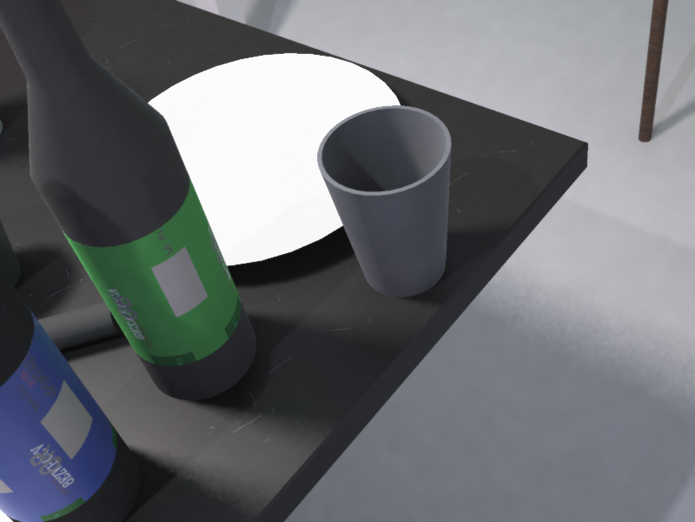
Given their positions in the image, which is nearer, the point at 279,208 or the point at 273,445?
the point at 273,445

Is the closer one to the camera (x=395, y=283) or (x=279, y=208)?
(x=395, y=283)

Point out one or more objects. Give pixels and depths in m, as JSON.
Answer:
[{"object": "cup", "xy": [397, 218], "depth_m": 0.513}]

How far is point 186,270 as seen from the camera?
478 millimetres

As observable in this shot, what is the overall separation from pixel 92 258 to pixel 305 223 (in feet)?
0.680

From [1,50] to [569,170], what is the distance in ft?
2.042

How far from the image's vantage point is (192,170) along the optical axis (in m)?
0.709

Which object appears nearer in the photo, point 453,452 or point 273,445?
point 273,445

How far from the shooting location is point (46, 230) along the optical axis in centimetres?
69.6

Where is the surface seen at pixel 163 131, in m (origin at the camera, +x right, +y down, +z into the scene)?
(-0.096, -0.067, 0.439)

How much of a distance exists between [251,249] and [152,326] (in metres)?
0.137

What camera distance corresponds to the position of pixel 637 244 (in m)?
1.694

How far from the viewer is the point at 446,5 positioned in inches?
94.02

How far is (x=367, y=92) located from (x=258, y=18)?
1.908 meters

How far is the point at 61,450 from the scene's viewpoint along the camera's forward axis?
440mm

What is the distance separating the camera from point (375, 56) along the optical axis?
2.283m

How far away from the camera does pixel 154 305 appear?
0.483m

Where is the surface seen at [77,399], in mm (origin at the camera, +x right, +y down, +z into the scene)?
(-144, 74, 450)
